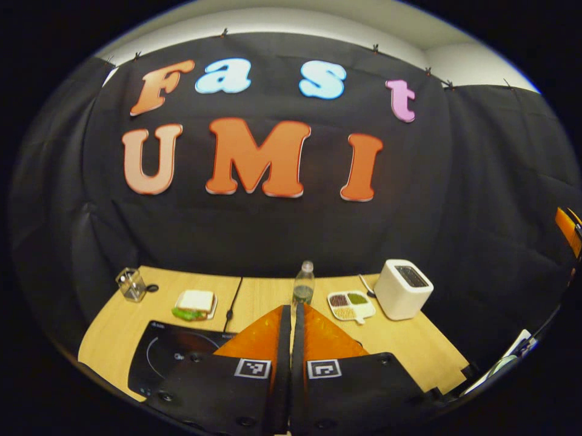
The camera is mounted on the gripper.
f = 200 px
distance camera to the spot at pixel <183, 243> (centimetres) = 64.9
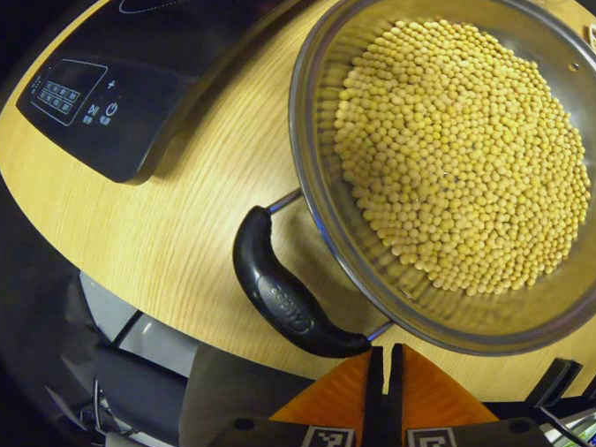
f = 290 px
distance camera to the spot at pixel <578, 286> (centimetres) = 11.0
